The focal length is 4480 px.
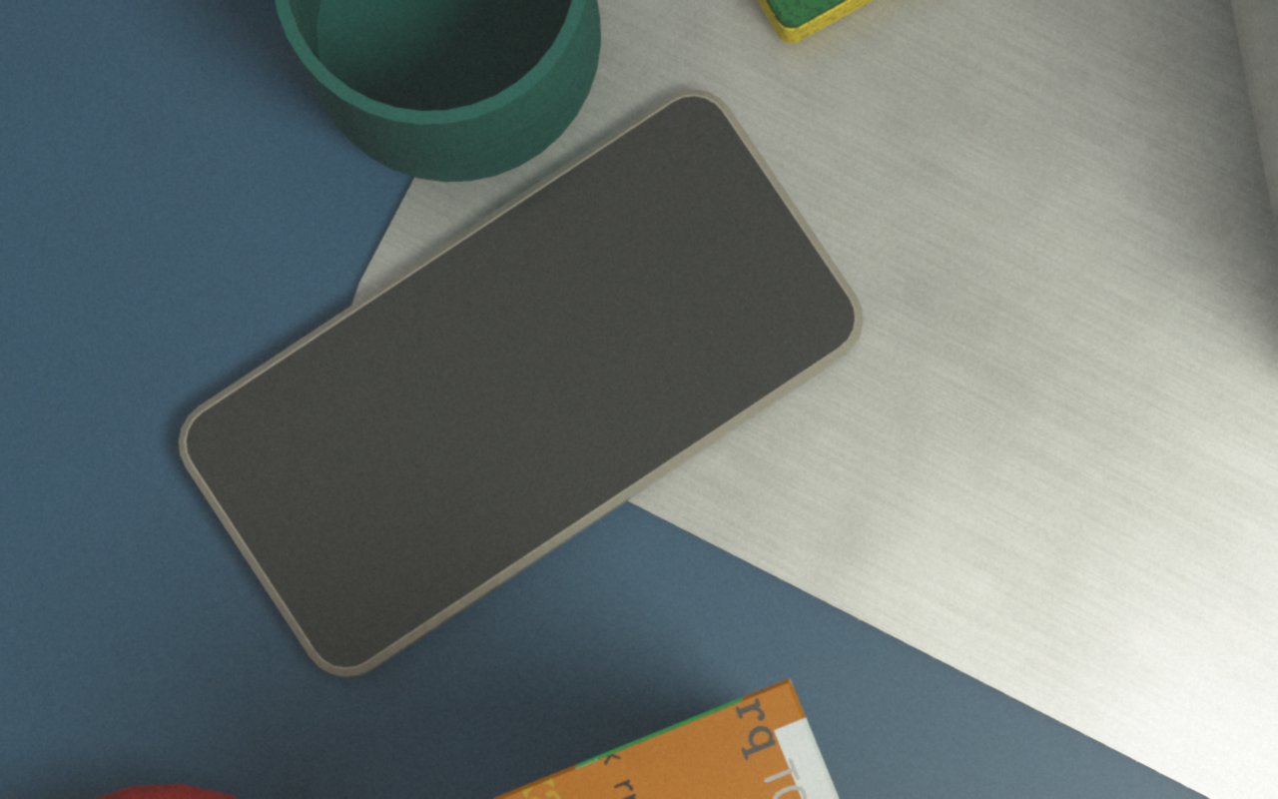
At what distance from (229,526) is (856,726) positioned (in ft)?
0.507

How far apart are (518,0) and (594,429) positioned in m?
0.105

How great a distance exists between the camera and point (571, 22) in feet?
3.251

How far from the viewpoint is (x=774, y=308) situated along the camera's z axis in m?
1.053

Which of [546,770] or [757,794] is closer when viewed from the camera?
[757,794]

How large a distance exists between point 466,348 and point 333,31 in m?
0.083

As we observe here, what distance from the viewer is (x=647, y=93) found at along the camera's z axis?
1068 millimetres

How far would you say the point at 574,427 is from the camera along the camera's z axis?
3.449 ft

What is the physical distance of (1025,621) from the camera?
1.052 metres

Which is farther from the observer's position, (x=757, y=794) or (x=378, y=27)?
(x=378, y=27)

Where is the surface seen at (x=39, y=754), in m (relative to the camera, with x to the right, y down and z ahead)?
(-0.141, 0.084, 1.057)

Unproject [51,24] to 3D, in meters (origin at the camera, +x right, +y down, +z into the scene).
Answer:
(-0.141, -0.090, 1.077)

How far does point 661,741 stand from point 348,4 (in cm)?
27.8

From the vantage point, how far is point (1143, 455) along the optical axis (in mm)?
1055

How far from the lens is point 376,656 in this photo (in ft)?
3.433

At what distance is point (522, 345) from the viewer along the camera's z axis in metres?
1.054
